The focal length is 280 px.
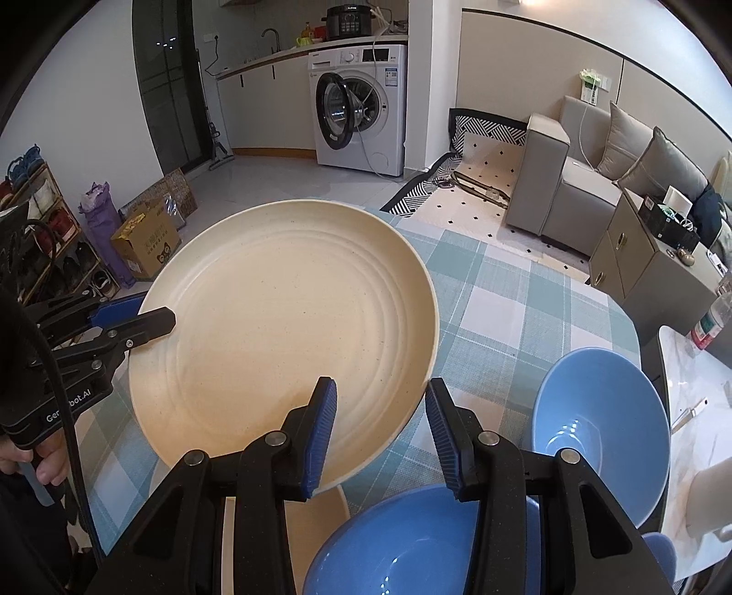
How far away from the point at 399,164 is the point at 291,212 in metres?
1.512

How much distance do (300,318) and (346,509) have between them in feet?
0.482

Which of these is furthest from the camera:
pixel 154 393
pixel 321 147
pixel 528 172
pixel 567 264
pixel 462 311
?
pixel 321 147

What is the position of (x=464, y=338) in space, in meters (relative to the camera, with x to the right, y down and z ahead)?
(0.096, 0.026, 0.306)

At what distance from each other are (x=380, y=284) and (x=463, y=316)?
18.8 centimetres

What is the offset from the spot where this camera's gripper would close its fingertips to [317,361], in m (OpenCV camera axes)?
(-0.035, -0.011, 0.022)

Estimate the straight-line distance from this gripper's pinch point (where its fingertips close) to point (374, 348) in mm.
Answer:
30

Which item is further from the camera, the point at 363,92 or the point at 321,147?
the point at 321,147

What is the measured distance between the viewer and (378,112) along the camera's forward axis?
4.040ft

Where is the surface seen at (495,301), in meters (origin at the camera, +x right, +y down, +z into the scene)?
(0.149, -0.018, 0.339)

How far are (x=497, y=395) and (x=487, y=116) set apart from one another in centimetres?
186.3

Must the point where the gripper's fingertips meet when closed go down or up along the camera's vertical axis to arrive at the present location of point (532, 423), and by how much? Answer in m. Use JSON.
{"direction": "down", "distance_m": 0.035}

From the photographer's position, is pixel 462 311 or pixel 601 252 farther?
pixel 601 252

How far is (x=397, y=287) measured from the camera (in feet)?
0.533

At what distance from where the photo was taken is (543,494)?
61 millimetres

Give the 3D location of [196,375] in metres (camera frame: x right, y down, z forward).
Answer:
(-0.114, 0.037, 0.145)

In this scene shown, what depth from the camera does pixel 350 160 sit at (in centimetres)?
154.6

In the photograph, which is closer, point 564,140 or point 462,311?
point 462,311

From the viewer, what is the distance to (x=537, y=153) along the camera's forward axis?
0.851 meters

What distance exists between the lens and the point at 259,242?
18.7 centimetres

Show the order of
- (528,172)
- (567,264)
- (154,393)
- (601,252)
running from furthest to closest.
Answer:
(567,264) > (528,172) > (601,252) > (154,393)

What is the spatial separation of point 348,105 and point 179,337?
52.66 inches

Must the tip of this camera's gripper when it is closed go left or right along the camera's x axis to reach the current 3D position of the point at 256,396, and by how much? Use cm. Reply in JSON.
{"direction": "left", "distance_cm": 7.0}

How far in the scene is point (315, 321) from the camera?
6.40 inches

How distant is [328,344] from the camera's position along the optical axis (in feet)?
0.511

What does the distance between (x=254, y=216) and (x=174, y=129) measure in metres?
2.516

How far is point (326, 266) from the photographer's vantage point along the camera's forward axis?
17.8 centimetres
